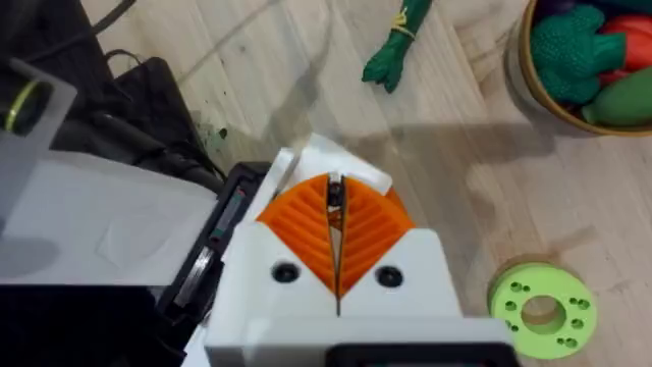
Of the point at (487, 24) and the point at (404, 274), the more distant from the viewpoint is the point at (487, 24).
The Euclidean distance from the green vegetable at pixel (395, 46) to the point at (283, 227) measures 25 centimetres.
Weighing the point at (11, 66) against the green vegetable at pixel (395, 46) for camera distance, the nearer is the point at (11, 66).
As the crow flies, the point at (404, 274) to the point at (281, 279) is 4 centimetres.
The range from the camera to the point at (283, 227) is 14 centimetres.
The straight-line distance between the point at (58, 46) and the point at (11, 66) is 39 centimetres.
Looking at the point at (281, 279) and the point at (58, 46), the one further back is the point at (58, 46).
